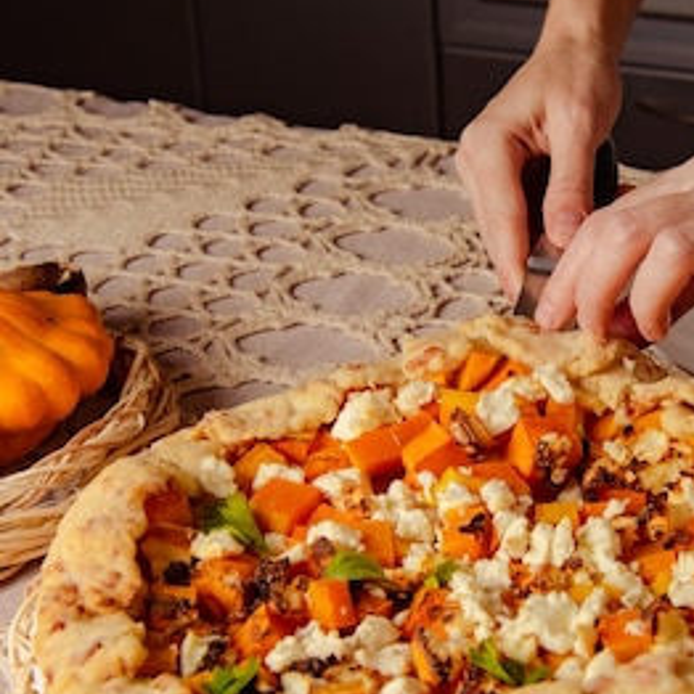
[request] Can you tell how far the pie filling at pixel (435, 552) is from the camera? [feet] A rough figure will do.
[reply] 4 feet
[request] Along the viewing direction, how far away is the pie server at pixel (536, 221)? [feet] A rough figure will do.
[reply] 5 feet
[request] How much distance lies between the pie server at pixel (536, 221) and the pie filling at pixel (435, 552), point to point? [feet] A rough figure will do.
[reply] 1 foot
[request] Which one's further back, the surface at (433, 210) or the surface at (398, 568)?
[reply] The surface at (433, 210)
[request] Which is nearest the camera out of the surface at (313, 660) and the surface at (162, 300)?
[reply] The surface at (313, 660)
